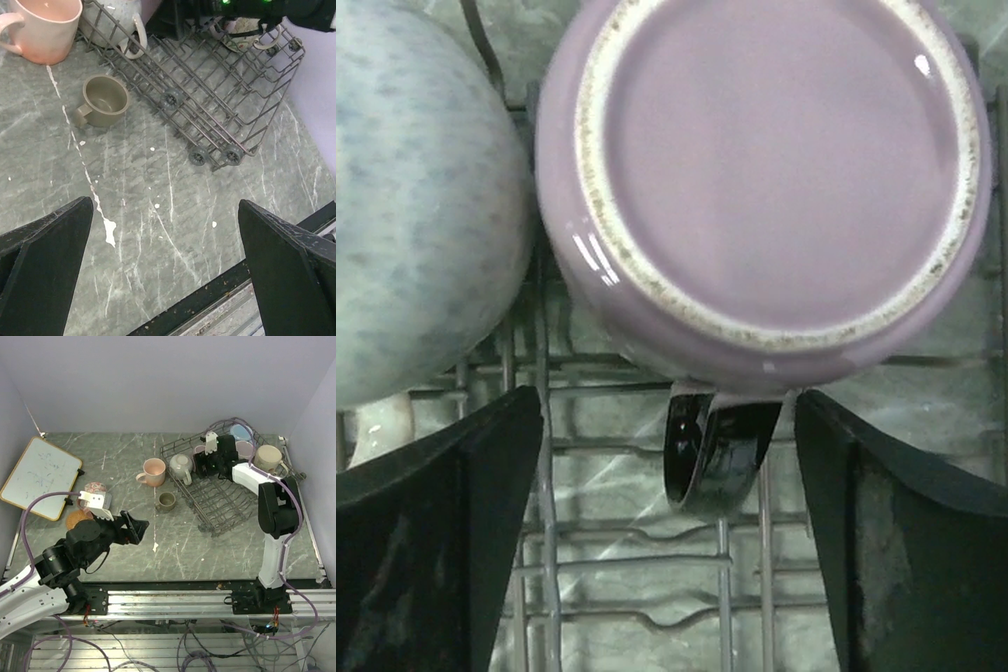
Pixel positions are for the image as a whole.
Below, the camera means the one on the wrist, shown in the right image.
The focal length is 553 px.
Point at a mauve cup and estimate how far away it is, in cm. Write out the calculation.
Pixel: (770, 183)
Edge pixels: (554, 256), (975, 256)
Apparent span = 975 - 554 = 421 px
Physical span ~ 7.3 cm
Distance from the camera = focal length * physical span / apparent span = 553 * 7.3 / 421 = 9.6 cm
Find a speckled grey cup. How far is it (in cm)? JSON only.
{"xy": [359, 210], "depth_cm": 9.3}
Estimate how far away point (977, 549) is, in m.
0.07
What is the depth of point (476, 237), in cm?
11.0
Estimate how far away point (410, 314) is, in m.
0.11
